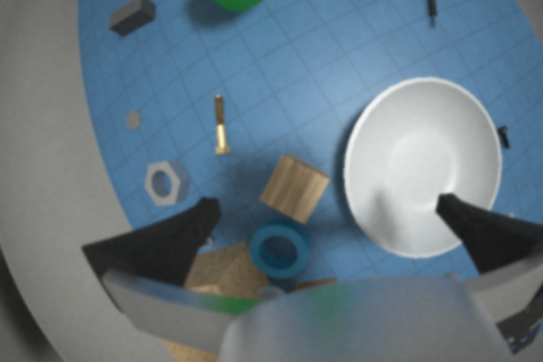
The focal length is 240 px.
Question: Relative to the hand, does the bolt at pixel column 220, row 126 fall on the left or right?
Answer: left

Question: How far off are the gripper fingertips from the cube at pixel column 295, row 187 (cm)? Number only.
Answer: 5.7

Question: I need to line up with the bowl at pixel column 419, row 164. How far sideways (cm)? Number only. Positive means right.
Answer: +8.3

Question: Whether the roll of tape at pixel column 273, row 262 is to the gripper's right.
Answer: nope

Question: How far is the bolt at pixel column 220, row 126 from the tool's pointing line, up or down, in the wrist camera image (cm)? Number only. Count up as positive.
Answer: +2.2

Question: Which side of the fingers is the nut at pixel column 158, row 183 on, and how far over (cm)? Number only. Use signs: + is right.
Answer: -15.3

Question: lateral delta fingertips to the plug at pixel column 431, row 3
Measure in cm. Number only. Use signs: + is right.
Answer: +10.8

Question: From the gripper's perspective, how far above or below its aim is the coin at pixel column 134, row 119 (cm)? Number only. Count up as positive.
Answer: +3.1

